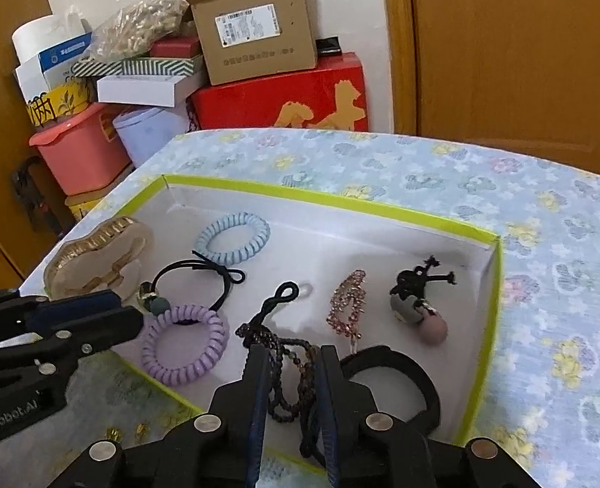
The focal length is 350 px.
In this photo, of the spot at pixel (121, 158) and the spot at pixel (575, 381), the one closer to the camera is the spot at pixel (575, 381).
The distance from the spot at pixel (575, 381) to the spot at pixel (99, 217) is 434 millimeters.
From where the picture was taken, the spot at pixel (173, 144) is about 435 millimeters away.
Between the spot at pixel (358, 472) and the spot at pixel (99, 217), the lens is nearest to the spot at pixel (358, 472).
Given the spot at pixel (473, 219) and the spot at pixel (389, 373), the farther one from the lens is the spot at pixel (473, 219).
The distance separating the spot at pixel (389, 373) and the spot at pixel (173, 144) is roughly 405 millimeters.
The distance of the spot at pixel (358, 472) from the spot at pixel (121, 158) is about 929 millimeters.
